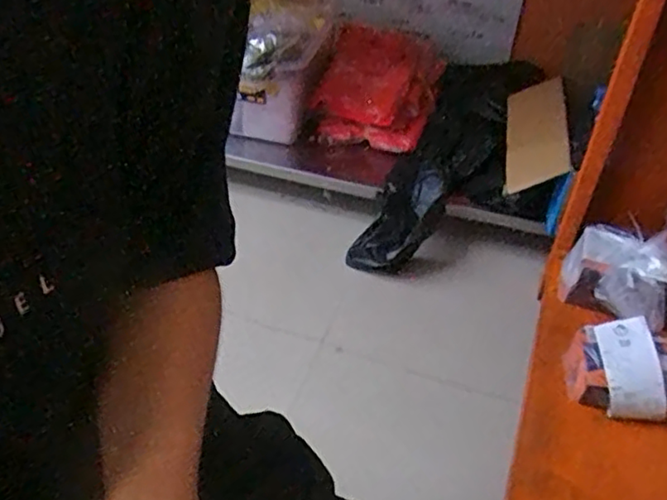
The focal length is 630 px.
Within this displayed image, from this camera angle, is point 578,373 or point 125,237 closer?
point 125,237

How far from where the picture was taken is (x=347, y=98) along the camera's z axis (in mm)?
1524

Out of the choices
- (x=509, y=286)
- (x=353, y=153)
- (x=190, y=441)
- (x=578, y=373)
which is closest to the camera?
(x=190, y=441)

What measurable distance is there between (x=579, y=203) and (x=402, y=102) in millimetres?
507

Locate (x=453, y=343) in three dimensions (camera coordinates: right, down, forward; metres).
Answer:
(0.255, 0.199, 1.345)

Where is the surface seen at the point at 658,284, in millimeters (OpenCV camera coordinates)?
(514, 54, 997)

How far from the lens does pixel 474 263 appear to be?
1.368 m

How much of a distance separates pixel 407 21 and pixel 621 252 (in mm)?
978

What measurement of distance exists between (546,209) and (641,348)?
1.345ft

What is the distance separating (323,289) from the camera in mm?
1413

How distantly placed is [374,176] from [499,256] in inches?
13.19

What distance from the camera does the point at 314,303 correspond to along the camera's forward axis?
4.607 feet

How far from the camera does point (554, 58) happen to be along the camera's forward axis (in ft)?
4.610

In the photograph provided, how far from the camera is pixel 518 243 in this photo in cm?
134.4

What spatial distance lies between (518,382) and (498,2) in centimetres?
96.3

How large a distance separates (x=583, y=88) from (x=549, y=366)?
25.13 inches

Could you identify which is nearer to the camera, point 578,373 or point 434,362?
point 578,373

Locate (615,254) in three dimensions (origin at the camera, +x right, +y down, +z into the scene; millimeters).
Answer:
(492, 8, 1101)

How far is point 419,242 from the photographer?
1.405 meters

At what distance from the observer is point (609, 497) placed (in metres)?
0.893

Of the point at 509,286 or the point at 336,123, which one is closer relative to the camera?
the point at 509,286

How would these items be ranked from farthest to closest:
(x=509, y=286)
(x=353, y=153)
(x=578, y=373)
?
(x=353, y=153) > (x=509, y=286) > (x=578, y=373)

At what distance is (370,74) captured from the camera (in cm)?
154.2
